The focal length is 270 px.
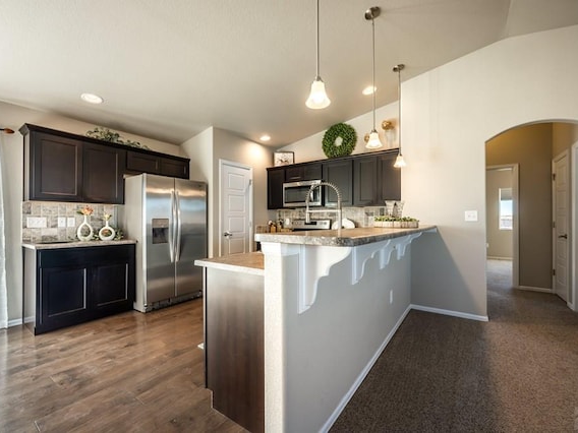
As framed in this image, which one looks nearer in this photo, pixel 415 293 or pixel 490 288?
pixel 415 293

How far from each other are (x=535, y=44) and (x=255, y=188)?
4.02 meters

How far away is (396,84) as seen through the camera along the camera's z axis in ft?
11.6

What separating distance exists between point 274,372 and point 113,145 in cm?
358

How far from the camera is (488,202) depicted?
24.3 ft

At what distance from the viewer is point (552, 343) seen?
2.47 m

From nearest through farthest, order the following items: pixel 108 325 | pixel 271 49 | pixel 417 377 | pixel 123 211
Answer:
pixel 417 377
pixel 271 49
pixel 108 325
pixel 123 211

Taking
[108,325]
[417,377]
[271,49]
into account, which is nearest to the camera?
[417,377]

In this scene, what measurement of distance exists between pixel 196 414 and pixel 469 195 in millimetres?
3347

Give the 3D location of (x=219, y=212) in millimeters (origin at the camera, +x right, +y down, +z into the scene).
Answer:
(-1092, -54, 4196)

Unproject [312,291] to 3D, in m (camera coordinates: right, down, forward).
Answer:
(0.12, 0.36, 1.28)

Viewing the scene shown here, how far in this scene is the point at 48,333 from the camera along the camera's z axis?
9.13 feet

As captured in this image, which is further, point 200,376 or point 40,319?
point 40,319

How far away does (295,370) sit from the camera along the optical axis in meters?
1.25

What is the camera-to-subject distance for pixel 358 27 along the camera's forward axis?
2.40m

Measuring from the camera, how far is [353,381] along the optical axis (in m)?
1.81

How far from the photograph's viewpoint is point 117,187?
3.56 metres

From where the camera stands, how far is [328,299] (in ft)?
4.93

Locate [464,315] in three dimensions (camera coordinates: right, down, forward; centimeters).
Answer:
(206, 116, 313)

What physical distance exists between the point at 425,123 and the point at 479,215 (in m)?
1.29

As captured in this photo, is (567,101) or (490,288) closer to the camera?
(567,101)

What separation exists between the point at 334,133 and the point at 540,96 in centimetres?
251

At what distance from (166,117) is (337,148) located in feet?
8.47
